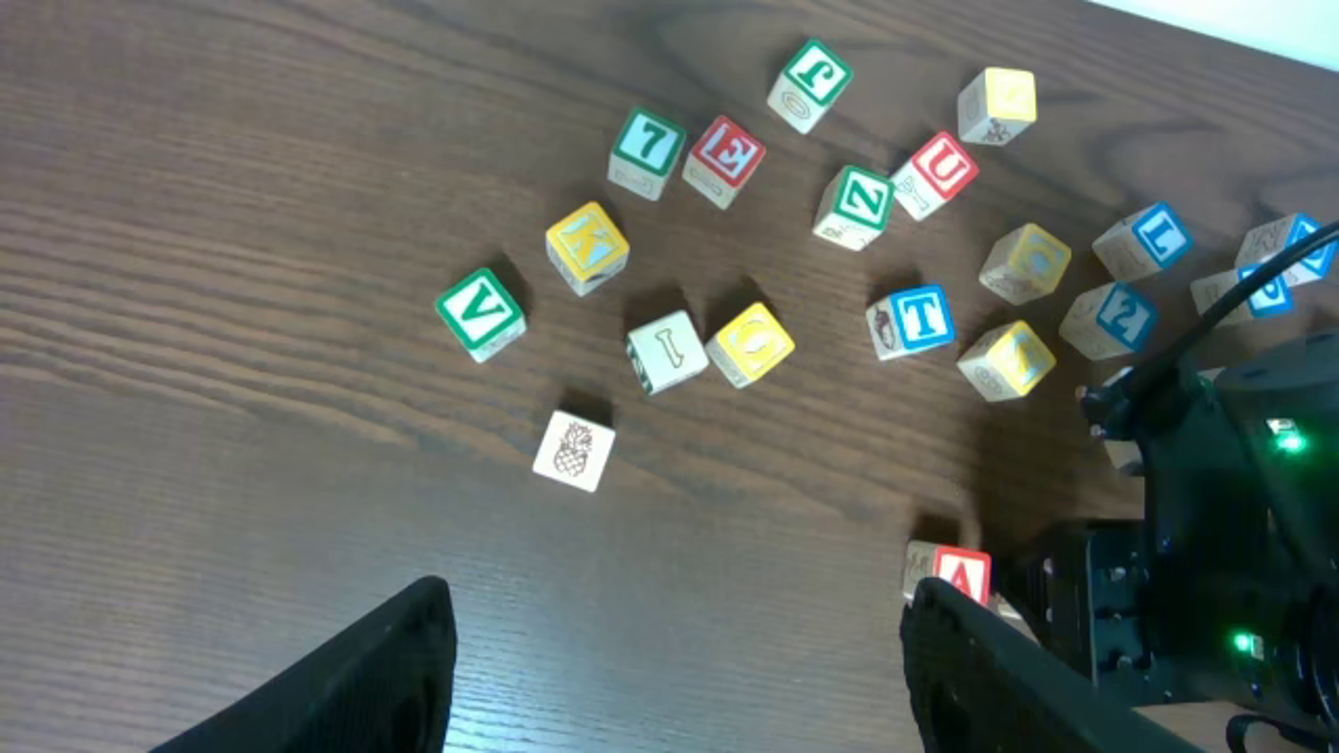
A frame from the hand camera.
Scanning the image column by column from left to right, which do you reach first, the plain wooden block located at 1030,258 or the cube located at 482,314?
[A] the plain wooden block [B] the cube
[B]
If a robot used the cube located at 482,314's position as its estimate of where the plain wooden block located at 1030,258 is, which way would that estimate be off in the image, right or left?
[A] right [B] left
[B]
